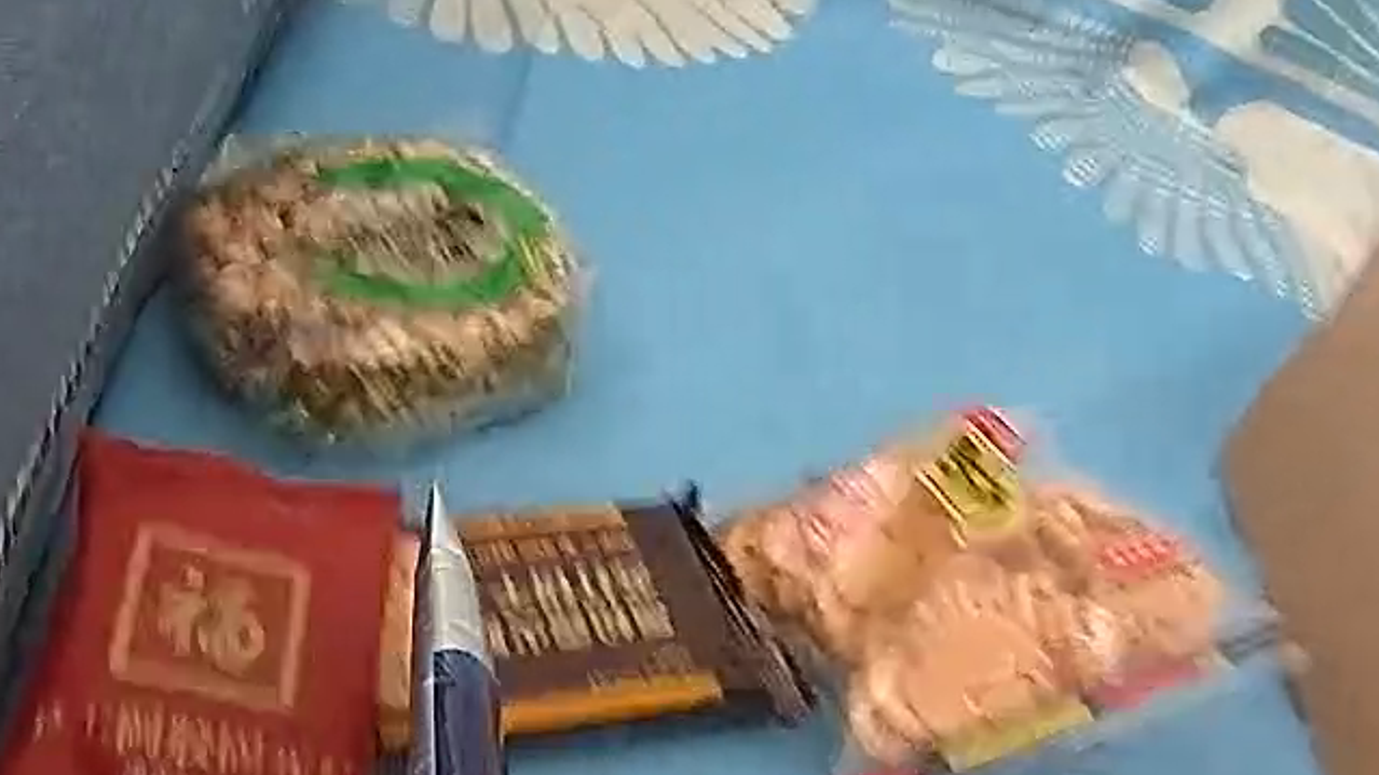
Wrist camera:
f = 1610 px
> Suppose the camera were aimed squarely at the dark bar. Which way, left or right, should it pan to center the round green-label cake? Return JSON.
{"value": "left"}
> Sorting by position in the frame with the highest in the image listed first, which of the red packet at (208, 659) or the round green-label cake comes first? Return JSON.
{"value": "the round green-label cake"}
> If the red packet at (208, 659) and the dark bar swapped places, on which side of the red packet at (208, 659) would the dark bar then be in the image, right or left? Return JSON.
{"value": "left"}
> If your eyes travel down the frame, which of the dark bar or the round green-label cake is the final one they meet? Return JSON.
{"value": "the dark bar"}
